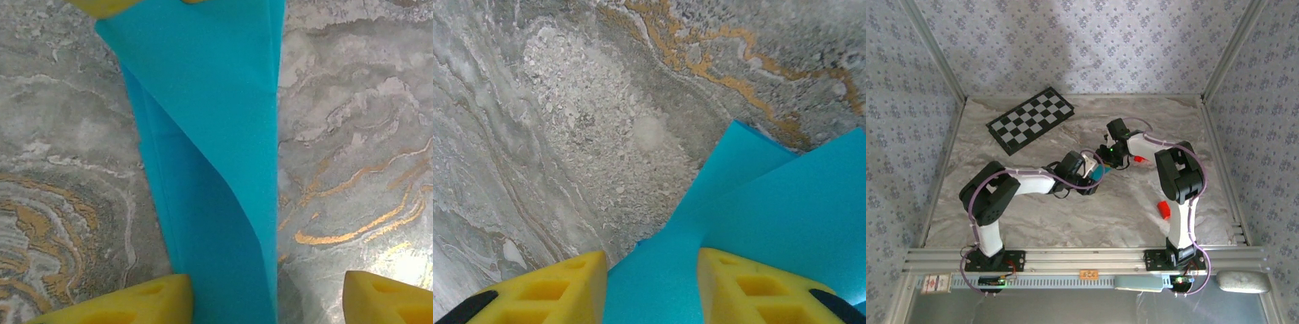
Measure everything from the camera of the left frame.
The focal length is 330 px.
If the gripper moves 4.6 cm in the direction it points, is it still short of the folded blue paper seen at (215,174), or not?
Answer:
no
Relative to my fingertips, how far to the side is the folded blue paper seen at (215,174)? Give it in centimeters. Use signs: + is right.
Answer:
-1.5
